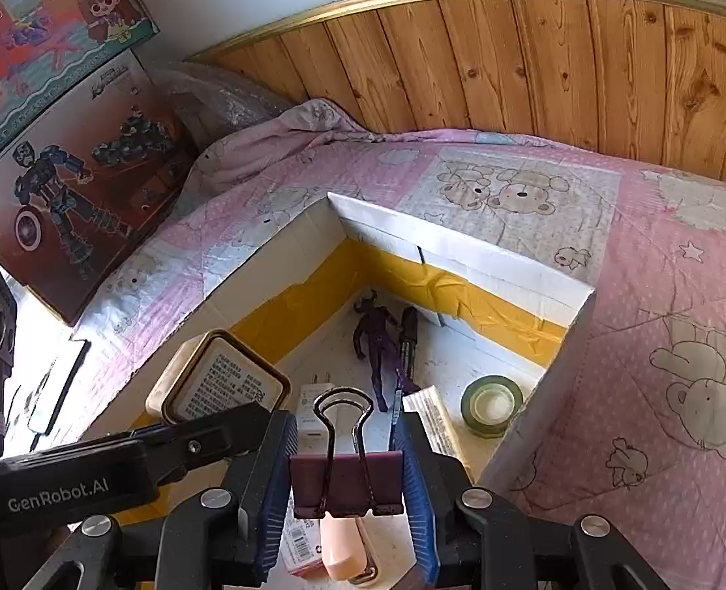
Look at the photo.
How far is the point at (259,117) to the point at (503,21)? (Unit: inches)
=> 17
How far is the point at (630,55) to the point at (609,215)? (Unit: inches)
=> 8
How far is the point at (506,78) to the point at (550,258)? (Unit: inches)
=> 10
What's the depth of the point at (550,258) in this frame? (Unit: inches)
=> 14
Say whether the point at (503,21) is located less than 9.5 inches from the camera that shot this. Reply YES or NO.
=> NO
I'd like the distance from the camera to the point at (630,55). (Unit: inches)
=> 13
